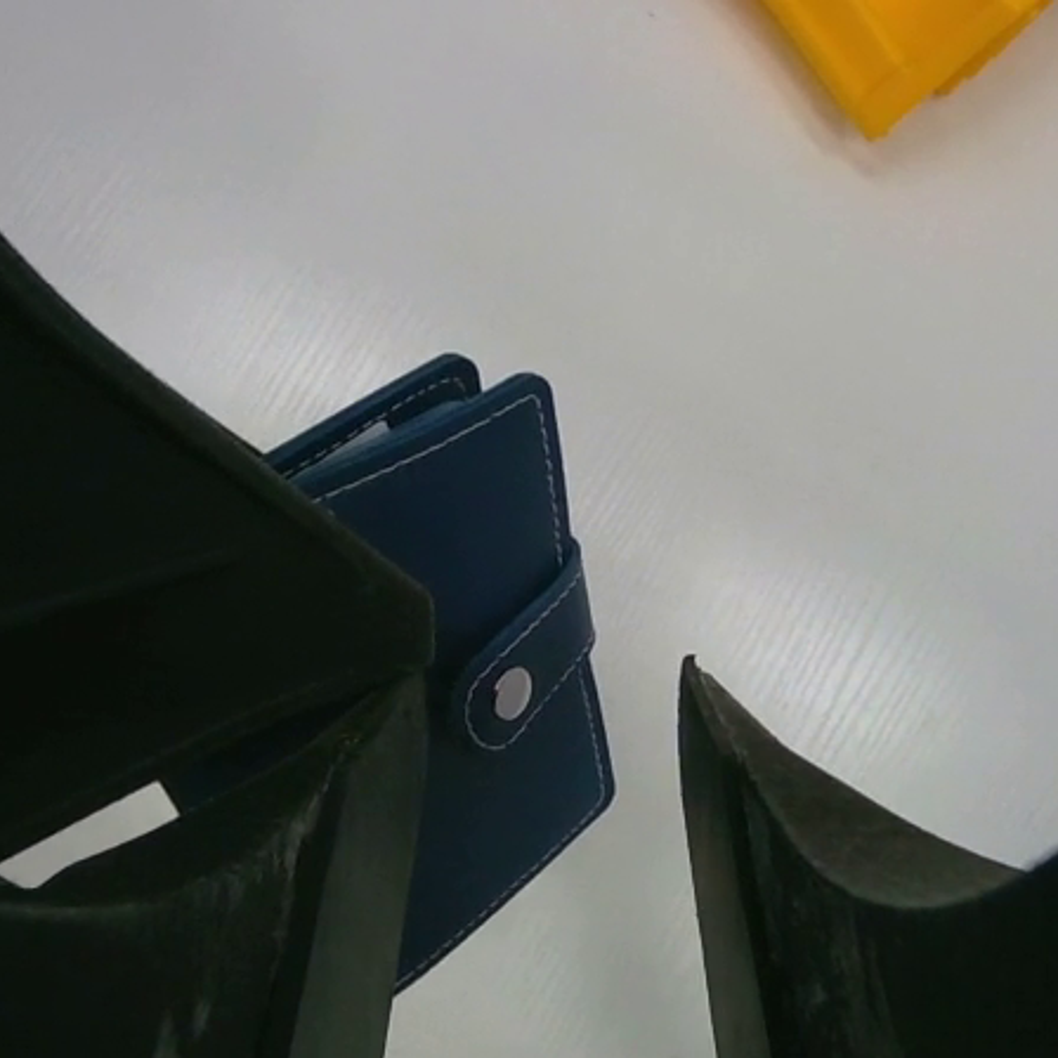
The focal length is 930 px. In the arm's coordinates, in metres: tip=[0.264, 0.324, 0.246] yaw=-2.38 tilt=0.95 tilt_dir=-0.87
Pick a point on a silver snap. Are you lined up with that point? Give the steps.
Silver snap: pixel (516, 686)
Going straight down, the gripper lands at: (546, 688)
Offset right in the picture: about -0.006 m
Offset up in the picture: about 0.001 m
Picture right, in the arm's axes = (cos(yaw), sin(yaw)) = (cos(-2.38), sin(-2.38)) = (-0.724, -0.690)
Picture up, in the arm's axes = (-sin(yaw), cos(yaw)) = (0.690, -0.724)
Move = offset right * picture right + offset up * picture up = -0.006 * (-0.724, -0.690) + 0.001 * (0.690, -0.724) = (0.005, 0.003) m
New position = tip + move = (0.264, 0.324) + (0.005, 0.003) = (0.269, 0.327) m
Distance to move = sqrt(0.005^2 + 0.003^2) = 0.006 m
Lined up (within 0.02 m)? 0.006 < 0.02, so yes
